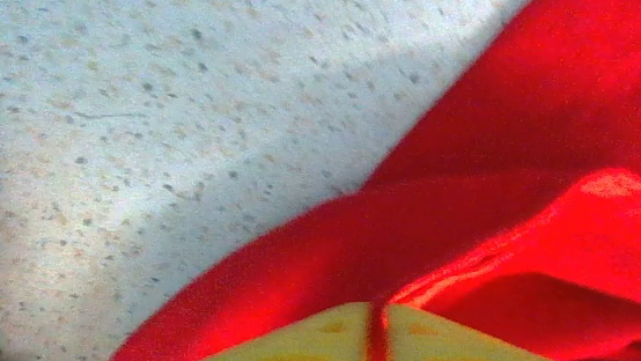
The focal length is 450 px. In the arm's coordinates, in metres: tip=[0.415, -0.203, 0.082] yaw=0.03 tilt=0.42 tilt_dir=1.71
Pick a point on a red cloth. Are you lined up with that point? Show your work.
Red cloth: at (502, 221)
Spot straight below the gripper: (381, 288)
Offset right in the picture ≈ 0.030 m
Offset up in the picture ≈ 0.019 m
Picture right, in the arm's axes = (cos(yaw), sin(yaw)) = (cos(0.03), sin(0.03)) = (1.000, 0.030)
Picture up, in the arm's axes = (-sin(yaw), cos(yaw)) = (-0.030, 1.000)
Move = offset right × picture right + offset up × picture up = 0.030 × (1.000, 0.030) + 0.019 × (-0.030, 1.000) = (0.029, 0.020) m
Goal = tip + move = (0.415, -0.203) + (0.029, 0.020) = (0.444, -0.183) m
Length of the move = √(0.029² + 0.020²) = 0.035 m
Lined up (within 0.02 m)? 0.035 ≥ 0.02, so no
